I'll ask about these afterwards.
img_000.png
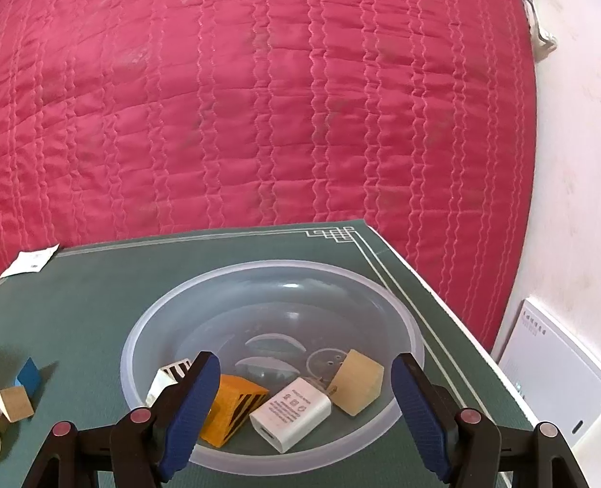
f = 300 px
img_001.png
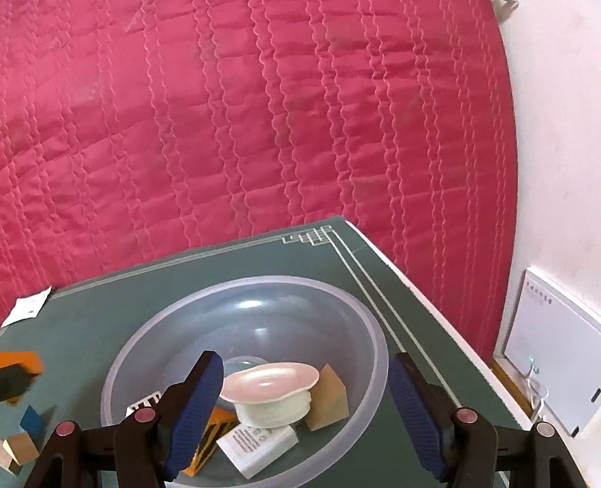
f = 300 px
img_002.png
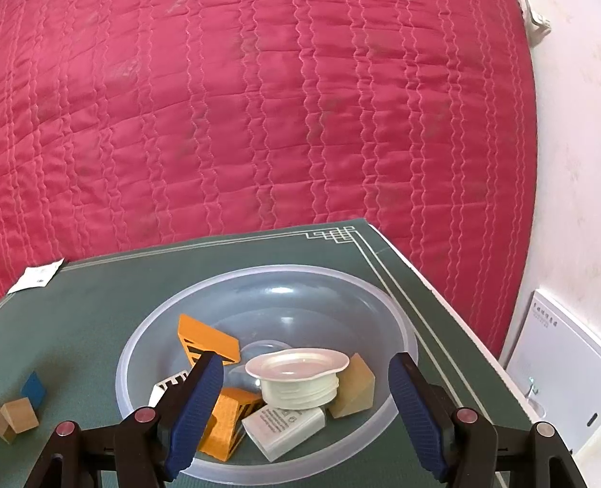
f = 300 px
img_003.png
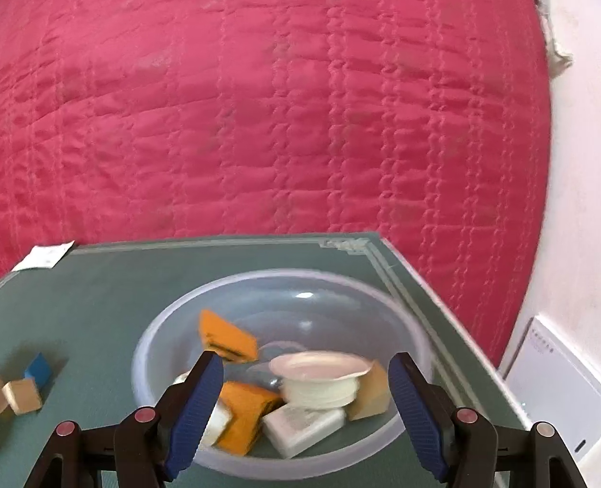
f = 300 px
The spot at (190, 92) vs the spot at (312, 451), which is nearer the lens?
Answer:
The spot at (312, 451)
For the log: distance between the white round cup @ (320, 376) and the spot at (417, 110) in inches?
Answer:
20 inches
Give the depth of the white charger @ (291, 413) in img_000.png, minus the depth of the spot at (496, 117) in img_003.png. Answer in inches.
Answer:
-13 inches
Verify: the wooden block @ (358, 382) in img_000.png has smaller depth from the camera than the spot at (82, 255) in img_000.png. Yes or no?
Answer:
Yes
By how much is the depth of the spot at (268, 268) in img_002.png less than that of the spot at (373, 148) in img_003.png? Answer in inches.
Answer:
8 inches
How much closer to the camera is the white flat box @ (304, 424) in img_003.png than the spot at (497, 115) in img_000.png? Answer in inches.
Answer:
14 inches
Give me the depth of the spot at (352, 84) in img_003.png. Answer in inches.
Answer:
19 inches
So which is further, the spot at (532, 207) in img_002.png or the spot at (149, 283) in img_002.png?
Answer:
The spot at (532, 207) in img_002.png
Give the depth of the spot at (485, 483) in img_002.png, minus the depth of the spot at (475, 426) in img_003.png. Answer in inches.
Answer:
-1 inch
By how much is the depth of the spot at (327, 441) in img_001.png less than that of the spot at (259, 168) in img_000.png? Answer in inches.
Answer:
14 inches
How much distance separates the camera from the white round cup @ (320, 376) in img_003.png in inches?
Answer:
7 inches
